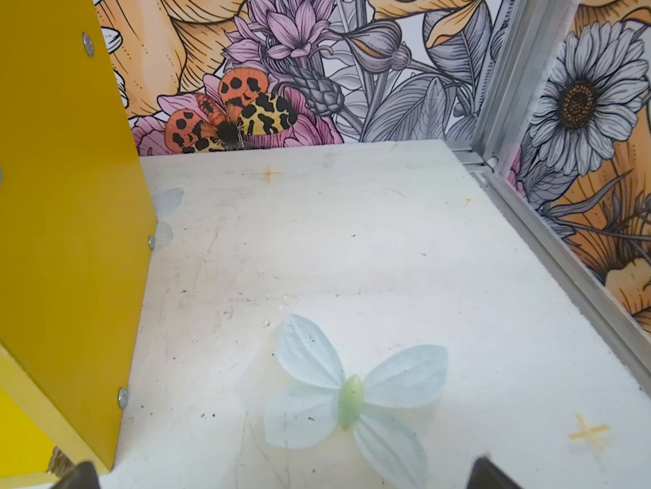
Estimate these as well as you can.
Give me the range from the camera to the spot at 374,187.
Estimated at 14.4 in.
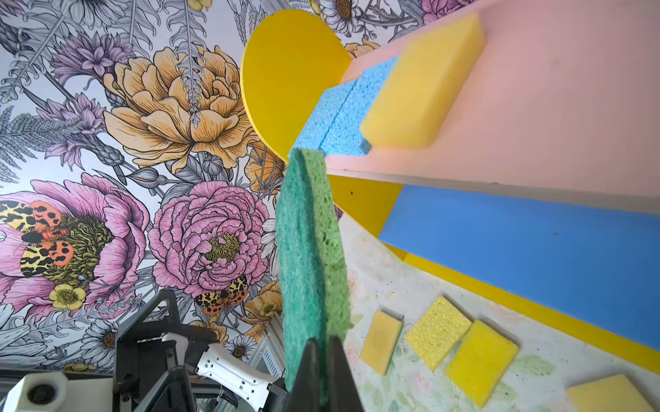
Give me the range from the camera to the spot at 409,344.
Estimated at 19.7 in.
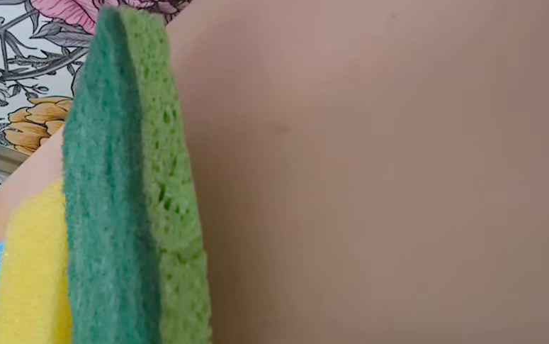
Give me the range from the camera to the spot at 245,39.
Estimated at 6.2 in.
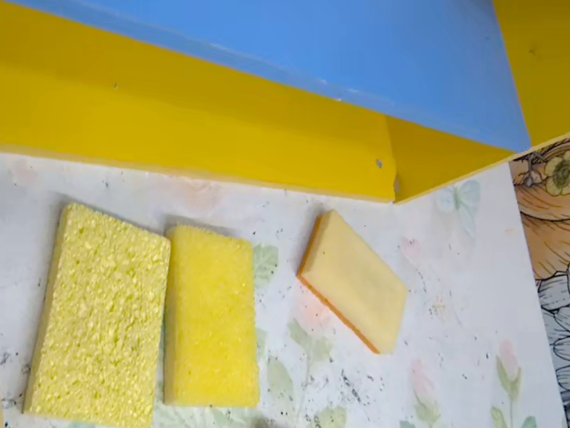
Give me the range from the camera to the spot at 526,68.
Estimated at 20.5 in.
